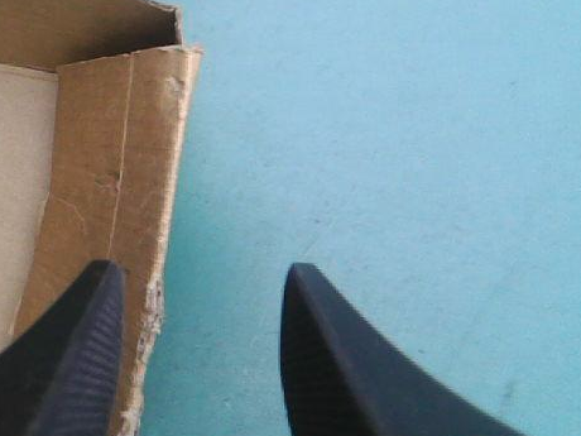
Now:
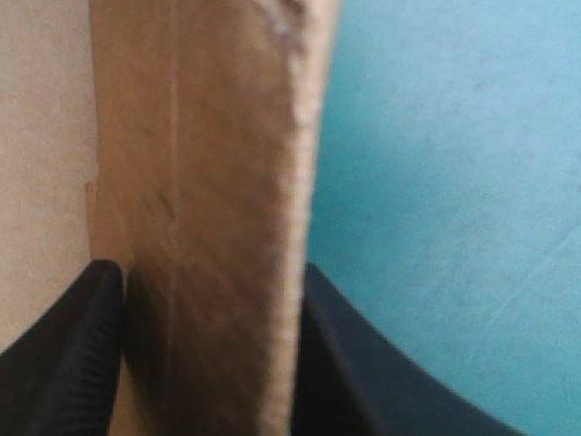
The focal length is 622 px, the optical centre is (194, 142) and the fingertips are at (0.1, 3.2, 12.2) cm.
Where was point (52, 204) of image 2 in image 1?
[16, 227]
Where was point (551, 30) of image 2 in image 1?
[302, 136]
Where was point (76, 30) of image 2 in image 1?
[46, 120]
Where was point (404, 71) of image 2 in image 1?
[228, 154]
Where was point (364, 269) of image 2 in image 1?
[203, 269]
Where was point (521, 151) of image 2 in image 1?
[286, 200]
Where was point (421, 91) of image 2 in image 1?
[236, 165]
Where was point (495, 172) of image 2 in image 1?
[274, 211]
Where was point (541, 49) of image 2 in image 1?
[297, 146]
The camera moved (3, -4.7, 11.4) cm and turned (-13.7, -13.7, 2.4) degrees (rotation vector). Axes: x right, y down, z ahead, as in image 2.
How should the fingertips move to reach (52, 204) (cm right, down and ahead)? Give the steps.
Same point in image 1: (16, 227)
Lens distortion: small
Corrected for the turn = (16, 227) rotated by (13.7, 13.7, -2.4) degrees = (171, 81)
Parallax in y = 81 - 204 = -123 px
Pixels from centre = 81 - 142 = -61 px
Depth = (focal length × move down - pixels from centre × move ahead) / parallax = (622 × (-4.7) - (-61) × 11.4) / (-123) = (-2923.4 - (-695.4)) / (-123) = -2228 / (-123) = 18.1 cm
Right of the camera = (x - centre x) × depth / focal length = (52 - 194) × 18.1 / 622 = -4.1 cm
Down from the camera = (y - centre y) × depth / focal length = (204 - 142) × 18.1 / 622 = 1.8 cm
From the fingertips = (right, down, depth) - fingertips = (-4.1, 1.8, 18.1) - (0.1, 3.2, 12.2) = (-4.2, -1.4, 5.9) cm
Would closing now pinch that exact spot? no
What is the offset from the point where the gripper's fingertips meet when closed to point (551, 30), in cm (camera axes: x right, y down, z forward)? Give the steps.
Same point in image 1: (302, 136)
Lens distortion: too large to triangulate
Depth by eye ≈ 15.5 cm
Right of the camera = (x - centre x) × depth / focal length = (551 - 194) × 15.5 / 622 = 8.9 cm
Down from the camera = (y - centre y) × depth / focal length = (30 - 142) × 15.5 / 622 = -2.8 cm
From the fingertips = (right, down, depth) - fingertips = (8.9, -2.8, 15.5) - (0.1, 3.2, 12.2) = (8.8, -6.0, 3.3) cm
Would closing now pinch that exact spot? no
